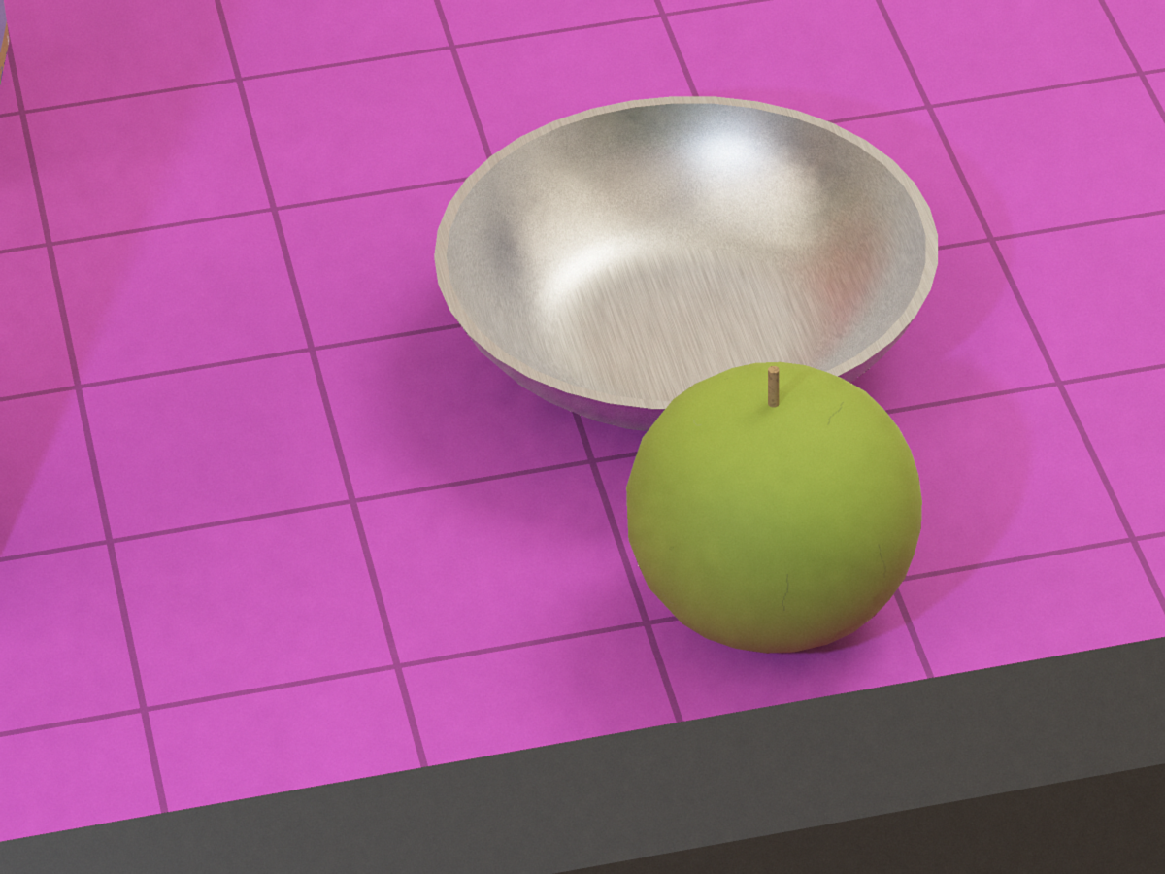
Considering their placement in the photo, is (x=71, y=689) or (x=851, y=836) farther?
(x=71, y=689)

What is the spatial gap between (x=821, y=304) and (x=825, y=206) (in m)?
0.03

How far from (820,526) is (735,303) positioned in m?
0.14

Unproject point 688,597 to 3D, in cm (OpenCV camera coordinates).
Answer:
(2.4, 3.6, 98.7)

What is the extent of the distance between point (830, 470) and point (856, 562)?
2.2cm

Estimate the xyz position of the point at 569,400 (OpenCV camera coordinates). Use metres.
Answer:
(-0.003, -0.009, 1.044)

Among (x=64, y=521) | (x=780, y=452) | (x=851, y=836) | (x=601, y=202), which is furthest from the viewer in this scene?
(x=601, y=202)

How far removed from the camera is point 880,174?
3.624ft

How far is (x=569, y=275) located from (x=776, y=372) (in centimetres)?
14.7

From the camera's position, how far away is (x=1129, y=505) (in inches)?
41.33

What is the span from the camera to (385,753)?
0.99 meters

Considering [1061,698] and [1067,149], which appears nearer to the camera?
[1061,698]

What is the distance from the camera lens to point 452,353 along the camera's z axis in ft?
3.61

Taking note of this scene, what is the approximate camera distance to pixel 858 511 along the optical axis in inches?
38.45

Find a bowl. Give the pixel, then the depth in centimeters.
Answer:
[682,252], 112.3 centimeters

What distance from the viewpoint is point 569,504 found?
1.06 metres

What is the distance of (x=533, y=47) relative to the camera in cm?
120.0

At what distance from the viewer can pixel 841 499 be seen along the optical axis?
38.39 inches
